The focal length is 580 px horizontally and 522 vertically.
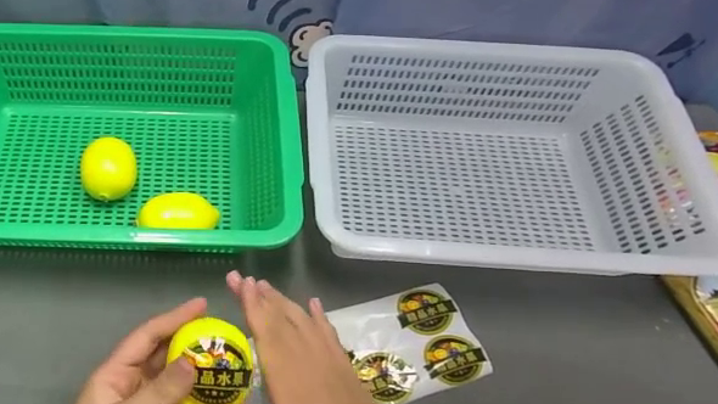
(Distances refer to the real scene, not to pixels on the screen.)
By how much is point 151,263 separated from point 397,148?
29.5 cm

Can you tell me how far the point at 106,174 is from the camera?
525 millimetres

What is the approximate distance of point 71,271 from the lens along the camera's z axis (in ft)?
1.692

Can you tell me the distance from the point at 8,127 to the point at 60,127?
5.8 cm

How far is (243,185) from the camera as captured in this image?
0.589m

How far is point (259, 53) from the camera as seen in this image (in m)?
0.591

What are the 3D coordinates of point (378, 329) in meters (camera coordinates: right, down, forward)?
(0.018, 0.142, 0.620)

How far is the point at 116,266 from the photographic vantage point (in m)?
0.531

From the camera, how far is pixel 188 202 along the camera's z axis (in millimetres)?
545

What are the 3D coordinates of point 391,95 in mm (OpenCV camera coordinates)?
(33, -125, 654)

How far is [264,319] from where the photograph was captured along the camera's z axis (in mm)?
385

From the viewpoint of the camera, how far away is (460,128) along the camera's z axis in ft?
2.262

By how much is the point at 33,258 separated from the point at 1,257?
0.031m

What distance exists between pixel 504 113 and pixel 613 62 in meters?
0.111

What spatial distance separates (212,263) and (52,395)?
0.197 m

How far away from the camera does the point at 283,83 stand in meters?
0.553

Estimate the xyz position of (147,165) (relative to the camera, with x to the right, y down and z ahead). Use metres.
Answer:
(-0.219, -0.043, 0.588)

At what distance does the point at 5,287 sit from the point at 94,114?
239mm
